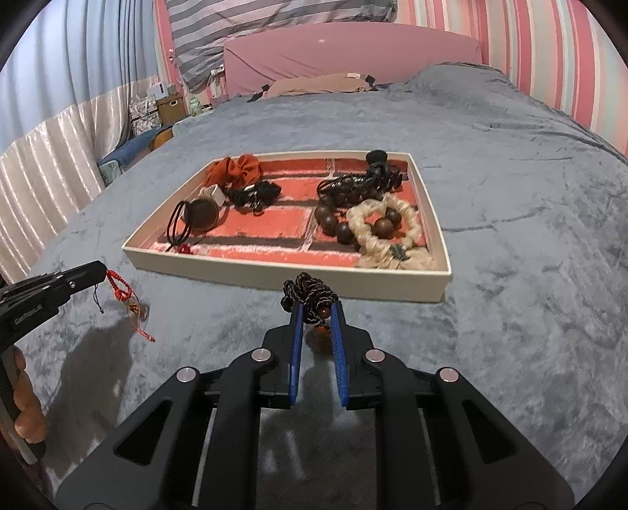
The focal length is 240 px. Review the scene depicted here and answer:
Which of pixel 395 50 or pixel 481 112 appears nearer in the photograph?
pixel 481 112

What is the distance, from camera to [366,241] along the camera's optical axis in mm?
190

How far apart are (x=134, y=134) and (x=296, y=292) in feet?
7.200

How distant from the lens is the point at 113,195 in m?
0.455

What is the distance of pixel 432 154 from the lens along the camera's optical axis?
39.9 cm

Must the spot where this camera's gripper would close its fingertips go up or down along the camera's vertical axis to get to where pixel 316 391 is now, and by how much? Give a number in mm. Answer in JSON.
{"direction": "down", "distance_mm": 52}

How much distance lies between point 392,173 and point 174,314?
287mm

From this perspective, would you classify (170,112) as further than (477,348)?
Yes

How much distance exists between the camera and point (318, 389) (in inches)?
5.26

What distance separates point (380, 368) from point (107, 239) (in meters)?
0.440

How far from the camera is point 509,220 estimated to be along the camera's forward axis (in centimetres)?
23.4

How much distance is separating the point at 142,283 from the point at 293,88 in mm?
1518

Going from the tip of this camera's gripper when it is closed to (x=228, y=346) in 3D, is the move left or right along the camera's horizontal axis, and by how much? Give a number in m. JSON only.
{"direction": "left", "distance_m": 0.064}

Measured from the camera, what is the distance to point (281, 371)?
0.071 metres

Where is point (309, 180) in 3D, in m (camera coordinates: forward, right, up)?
(0.342, -0.008, 0.100)

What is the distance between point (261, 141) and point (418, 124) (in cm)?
42.7

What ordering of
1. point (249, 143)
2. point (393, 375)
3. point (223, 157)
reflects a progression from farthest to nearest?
point (249, 143), point (223, 157), point (393, 375)

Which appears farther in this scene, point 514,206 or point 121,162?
point 121,162

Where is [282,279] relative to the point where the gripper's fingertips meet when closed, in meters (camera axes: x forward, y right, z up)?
(0.053, -0.025, 0.014)

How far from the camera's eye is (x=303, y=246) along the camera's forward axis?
235 mm

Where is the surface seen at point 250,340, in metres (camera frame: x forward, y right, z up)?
(0.164, -0.047, -0.066)

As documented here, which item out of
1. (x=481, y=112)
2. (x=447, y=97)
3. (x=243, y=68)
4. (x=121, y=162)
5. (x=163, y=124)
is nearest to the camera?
(x=481, y=112)

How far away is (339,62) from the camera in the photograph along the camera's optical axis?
1.320 m

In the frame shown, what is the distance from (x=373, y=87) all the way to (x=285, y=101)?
24.99 inches

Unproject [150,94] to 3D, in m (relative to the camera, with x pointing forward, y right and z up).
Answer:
(1.415, -1.427, 1.351)

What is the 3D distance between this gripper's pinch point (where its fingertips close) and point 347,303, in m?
0.058

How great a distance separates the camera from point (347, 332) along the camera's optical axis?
0.092 meters
